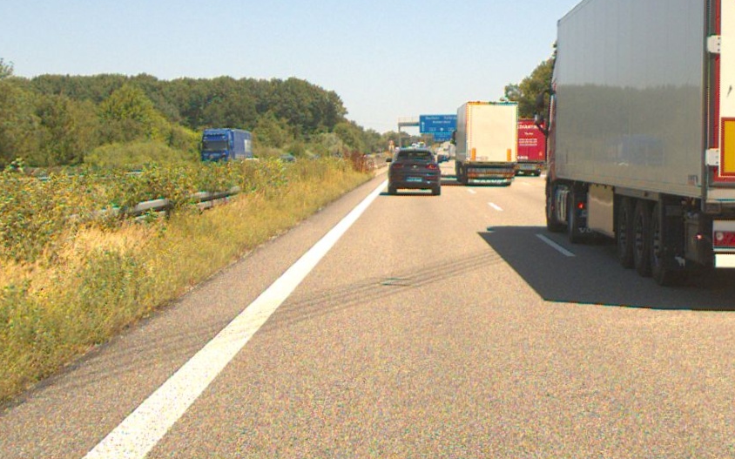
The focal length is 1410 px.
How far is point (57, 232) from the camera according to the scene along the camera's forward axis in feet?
47.5

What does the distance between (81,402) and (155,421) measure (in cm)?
89

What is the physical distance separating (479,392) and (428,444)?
181cm

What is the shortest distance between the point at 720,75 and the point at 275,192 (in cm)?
2375

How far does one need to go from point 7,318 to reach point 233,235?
1261 centimetres

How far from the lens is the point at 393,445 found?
7661 millimetres

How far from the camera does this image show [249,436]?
7.88m

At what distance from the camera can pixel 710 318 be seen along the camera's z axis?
1340 centimetres

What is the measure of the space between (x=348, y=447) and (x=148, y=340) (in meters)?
4.64

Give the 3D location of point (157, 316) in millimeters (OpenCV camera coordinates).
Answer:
(-1993, 786, 13601)

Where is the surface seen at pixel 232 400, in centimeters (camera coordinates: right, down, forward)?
(-84, 101, 892)

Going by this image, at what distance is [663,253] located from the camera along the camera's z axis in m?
16.9

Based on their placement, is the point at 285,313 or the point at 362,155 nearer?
the point at 285,313

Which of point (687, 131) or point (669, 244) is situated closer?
point (687, 131)

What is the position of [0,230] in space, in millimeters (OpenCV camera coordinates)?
(-3393, -2, 13289)

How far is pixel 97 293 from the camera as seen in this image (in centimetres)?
1211

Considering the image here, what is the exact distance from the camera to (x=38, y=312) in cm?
1064

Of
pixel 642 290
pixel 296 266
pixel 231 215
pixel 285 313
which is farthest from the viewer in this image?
pixel 231 215

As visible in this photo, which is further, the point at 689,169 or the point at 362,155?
the point at 362,155

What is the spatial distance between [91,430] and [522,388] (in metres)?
2.92

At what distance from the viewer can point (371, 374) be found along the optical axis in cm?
995

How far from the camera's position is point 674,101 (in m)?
15.6

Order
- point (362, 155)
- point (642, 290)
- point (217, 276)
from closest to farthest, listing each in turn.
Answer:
point (642, 290)
point (217, 276)
point (362, 155)
